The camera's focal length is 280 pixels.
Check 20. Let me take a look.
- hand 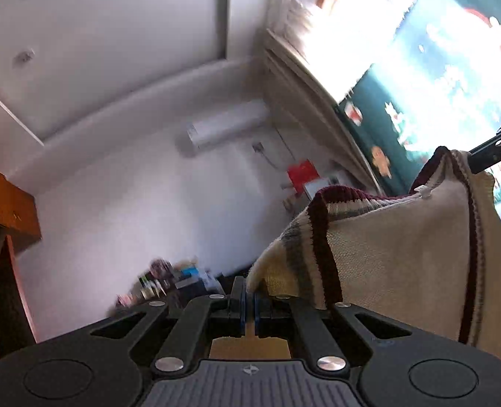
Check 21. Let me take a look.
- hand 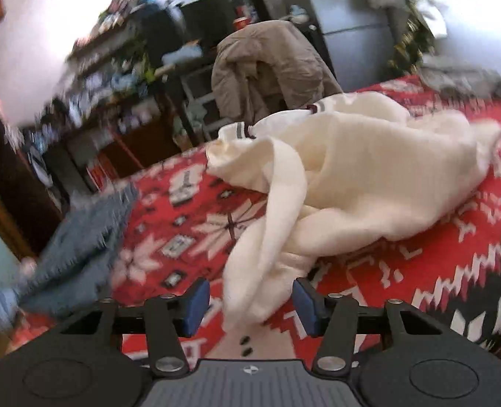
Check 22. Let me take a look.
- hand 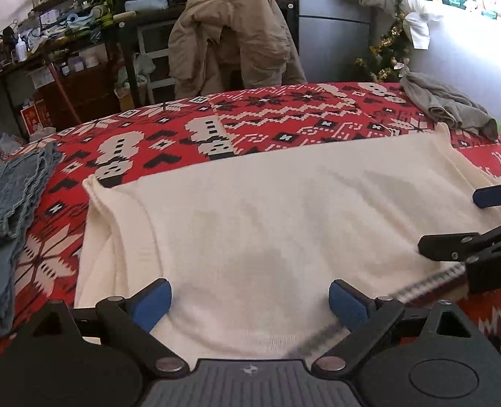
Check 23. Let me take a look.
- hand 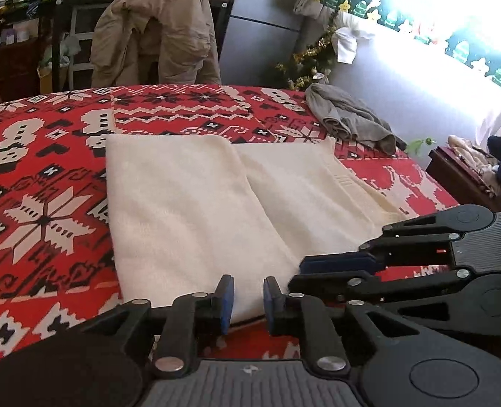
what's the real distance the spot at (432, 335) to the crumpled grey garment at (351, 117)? 51 cm
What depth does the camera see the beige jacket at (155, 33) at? 89 cm
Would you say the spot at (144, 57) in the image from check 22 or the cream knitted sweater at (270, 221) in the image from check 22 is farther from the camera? The spot at (144, 57) in the image from check 22
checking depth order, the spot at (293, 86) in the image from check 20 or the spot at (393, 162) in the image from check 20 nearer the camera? The spot at (393, 162) in the image from check 20
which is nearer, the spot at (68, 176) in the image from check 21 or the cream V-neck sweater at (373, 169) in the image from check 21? The cream V-neck sweater at (373, 169) in the image from check 21
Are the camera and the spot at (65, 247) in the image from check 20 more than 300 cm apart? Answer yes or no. No
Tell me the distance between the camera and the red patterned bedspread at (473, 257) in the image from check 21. 15 cm
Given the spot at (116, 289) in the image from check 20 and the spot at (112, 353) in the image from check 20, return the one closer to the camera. The spot at (112, 353) in the image from check 20
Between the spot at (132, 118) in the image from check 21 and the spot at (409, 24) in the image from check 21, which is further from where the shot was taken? The spot at (132, 118) in the image from check 21
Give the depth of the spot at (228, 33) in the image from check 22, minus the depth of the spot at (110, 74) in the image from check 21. -77 cm
